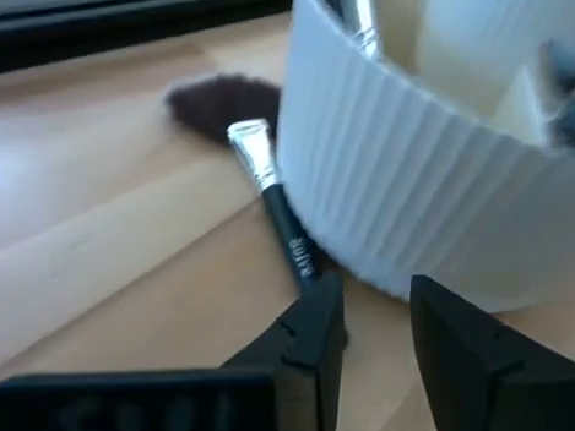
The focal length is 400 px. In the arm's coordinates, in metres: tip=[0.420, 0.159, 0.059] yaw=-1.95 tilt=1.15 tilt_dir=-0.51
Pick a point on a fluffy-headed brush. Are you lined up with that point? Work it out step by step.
Fluffy-headed brush: pixel (271, 198)
Going straight down, the gripper lands at: (341, 357)
Offset right in the picture: about -0.034 m
Offset up in the picture: about 0.061 m
Picture right, in the arm's axes = (cos(yaw), sin(yaw)) = (cos(-1.95), sin(-1.95)) = (-0.370, -0.929)
Picture up, in the arm's axes = (-sin(yaw), cos(yaw)) = (0.929, -0.370)
Move = offset right * picture right + offset up * picture up = -0.034 * (-0.370, -0.929) + 0.061 * (0.929, -0.370) = (0.069, 0.009) m
Goal = tip + move = (0.420, 0.159) + (0.069, 0.009) = (0.489, 0.168) m
Distance to move = sqrt(0.069^2 + 0.009^2) = 0.070 m
Lined up (within 0.02 m)? 0.070 >= 0.02, so no
